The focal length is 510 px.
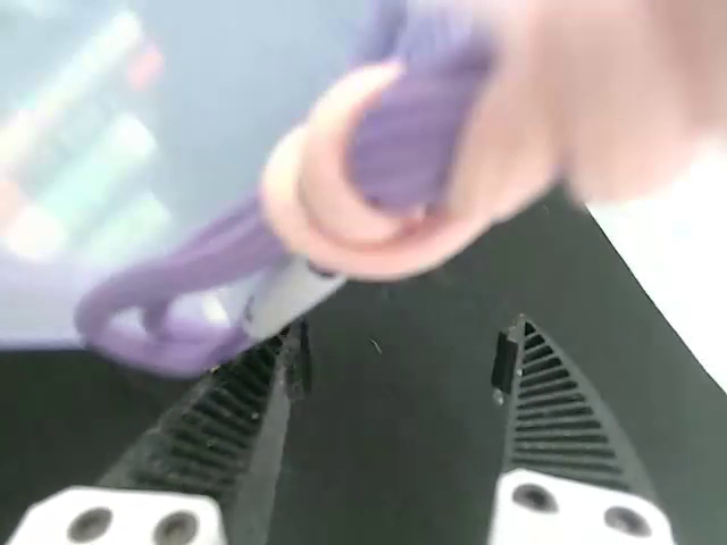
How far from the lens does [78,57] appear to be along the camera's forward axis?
26.4 centimetres

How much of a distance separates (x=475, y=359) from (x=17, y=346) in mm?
266

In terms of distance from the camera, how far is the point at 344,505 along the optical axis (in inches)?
10.76

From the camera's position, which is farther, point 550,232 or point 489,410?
point 550,232

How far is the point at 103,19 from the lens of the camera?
276mm

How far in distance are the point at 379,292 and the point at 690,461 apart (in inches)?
13.97

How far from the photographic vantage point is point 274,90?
0.324 m

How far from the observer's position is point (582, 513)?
70 mm

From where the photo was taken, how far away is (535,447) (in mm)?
86

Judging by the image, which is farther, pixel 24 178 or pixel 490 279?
pixel 490 279

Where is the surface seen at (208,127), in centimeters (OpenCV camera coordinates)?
(-8.4, -7.9, 29.3)

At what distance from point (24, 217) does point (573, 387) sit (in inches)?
9.21

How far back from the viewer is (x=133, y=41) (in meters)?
0.282

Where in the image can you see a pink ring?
[375,216]

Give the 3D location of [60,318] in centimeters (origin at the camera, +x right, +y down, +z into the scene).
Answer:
(-12.9, 2.2, 22.5)

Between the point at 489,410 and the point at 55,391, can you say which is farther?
the point at 489,410

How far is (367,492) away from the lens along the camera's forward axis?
0.283 meters

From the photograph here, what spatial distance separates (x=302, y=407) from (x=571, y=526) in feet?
0.717
